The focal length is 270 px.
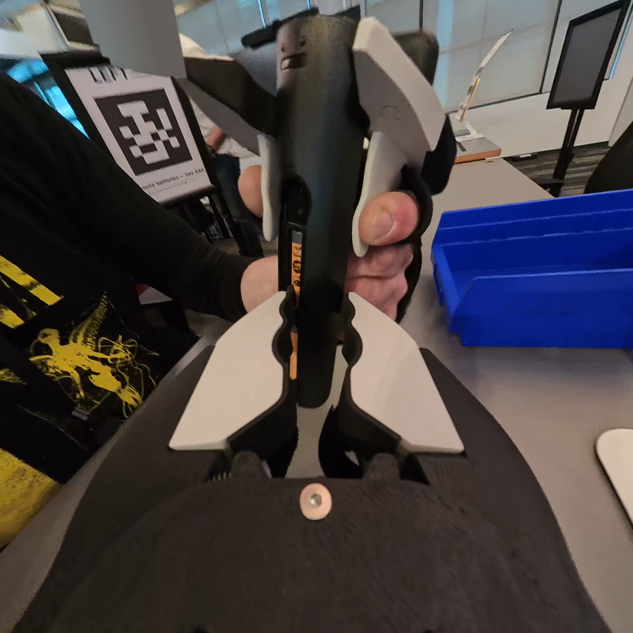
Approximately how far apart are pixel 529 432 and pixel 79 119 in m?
0.90

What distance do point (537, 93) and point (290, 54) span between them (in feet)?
17.79

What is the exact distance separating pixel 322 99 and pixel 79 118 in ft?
2.45

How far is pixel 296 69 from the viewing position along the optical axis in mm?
91

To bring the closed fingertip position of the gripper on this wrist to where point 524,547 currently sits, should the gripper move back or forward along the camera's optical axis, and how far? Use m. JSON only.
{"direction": "back", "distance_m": 0.097}

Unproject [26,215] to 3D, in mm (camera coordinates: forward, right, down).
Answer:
(259, -284, -98)

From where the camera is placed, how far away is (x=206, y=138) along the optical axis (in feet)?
5.82

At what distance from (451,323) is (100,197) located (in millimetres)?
425

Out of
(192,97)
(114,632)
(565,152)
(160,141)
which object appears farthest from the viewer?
(565,152)

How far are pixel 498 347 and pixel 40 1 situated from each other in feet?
18.72

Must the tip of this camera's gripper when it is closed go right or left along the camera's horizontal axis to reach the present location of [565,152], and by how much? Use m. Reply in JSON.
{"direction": "right", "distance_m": 1.275}

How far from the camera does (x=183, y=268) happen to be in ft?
1.19

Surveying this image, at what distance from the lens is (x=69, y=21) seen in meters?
3.56

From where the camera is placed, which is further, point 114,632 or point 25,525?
point 25,525

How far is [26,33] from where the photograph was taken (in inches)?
129.51

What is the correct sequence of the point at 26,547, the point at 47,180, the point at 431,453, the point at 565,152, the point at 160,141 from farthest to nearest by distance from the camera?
the point at 565,152 > the point at 160,141 > the point at 47,180 > the point at 26,547 > the point at 431,453

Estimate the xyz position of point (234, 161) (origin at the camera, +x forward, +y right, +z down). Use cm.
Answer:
(193.4, -59.9, -113.2)

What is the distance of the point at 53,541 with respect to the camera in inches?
9.06

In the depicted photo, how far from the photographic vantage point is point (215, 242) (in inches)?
140.13

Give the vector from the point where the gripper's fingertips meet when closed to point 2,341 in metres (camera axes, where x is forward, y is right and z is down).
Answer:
(0.088, -0.274, 0.030)

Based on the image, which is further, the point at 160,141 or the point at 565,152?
the point at 565,152

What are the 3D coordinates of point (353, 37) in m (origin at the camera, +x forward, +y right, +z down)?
(0.083, 0.012, -0.088)

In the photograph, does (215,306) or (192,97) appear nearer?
(192,97)

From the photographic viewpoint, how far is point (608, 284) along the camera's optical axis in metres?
0.23

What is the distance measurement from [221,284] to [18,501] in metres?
0.28

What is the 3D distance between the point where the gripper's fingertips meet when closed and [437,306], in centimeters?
30.5

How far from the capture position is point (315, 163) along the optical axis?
100 millimetres
